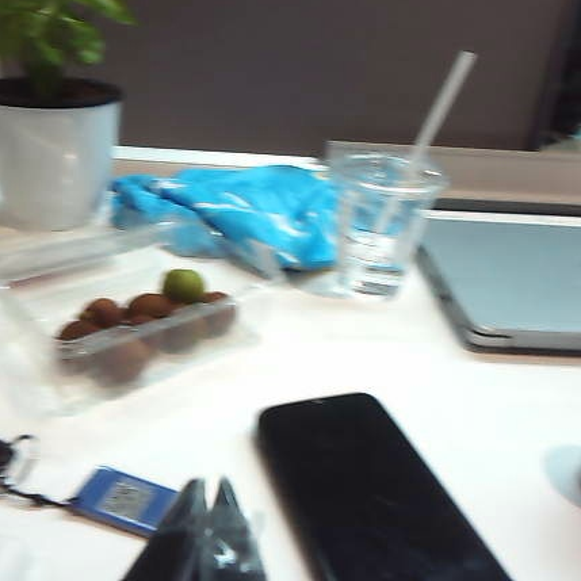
Give me the range from the camera to the phone at x=373, y=516. Measure in inches. Answer in a sentence. -> The z-distance from the camera to the phone at x=373, y=516 is 11.8in.
How far apart sideways are the gripper tips and the phone at x=373, y=516, and in what direction? Measure in inches. Answer in a sentence. -> Measured sideways from the fingers, the position of the phone at x=373, y=516 is 2.3in to the right.
I'd like to know the vertical offset, gripper frame, from my fingers' line to the phone at x=373, y=516. Measure in inches. Answer in a sentence. -> Seen from the wrist camera, the phone at x=373, y=516 sits off the gripper axis vertically, at 6.9in down.
